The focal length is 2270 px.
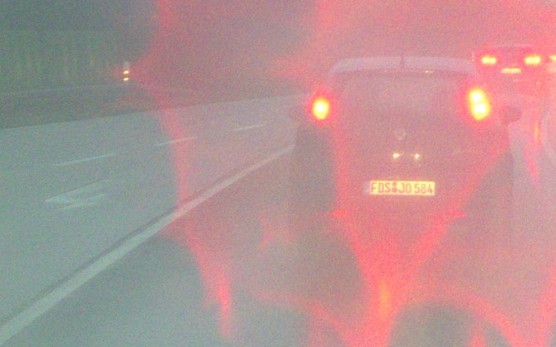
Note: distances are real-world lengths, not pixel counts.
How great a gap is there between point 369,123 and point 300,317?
1380 mm

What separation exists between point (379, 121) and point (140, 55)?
37.9 meters

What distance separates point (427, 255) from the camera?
15.5m

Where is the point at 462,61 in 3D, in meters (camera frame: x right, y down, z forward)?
(1.28, -0.77, 15.72)

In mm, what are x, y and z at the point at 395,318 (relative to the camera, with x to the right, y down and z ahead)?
(800, 975, 15476)

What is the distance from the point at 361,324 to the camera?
15.5 meters

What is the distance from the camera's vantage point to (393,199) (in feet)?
50.8

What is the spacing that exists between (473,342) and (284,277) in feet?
4.44

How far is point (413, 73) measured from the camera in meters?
16.0

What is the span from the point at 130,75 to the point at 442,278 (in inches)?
1496

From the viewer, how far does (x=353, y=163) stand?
15503 millimetres

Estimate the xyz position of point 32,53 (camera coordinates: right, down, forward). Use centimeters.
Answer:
(-492, -239, 4581)

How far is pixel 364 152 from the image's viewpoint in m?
15.5

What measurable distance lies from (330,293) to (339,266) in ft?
0.69

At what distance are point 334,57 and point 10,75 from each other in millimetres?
28536

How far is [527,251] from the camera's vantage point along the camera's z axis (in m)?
15.3

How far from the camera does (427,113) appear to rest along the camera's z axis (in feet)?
50.9

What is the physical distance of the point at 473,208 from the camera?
15.4m
